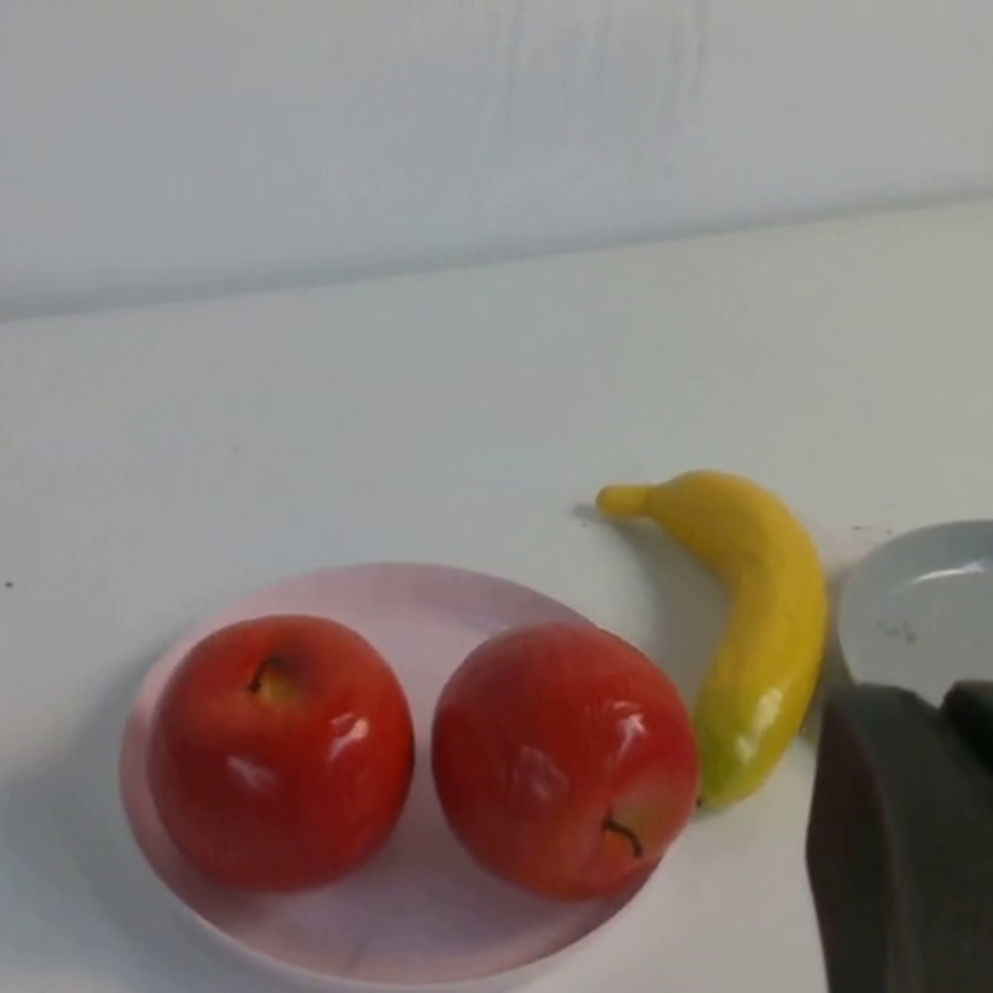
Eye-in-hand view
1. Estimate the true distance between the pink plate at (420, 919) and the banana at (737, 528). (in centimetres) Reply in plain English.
About 21.3 cm, straight-line.
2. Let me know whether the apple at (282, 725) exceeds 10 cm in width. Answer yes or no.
No
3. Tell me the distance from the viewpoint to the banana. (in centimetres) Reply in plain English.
50.8 cm from the camera.
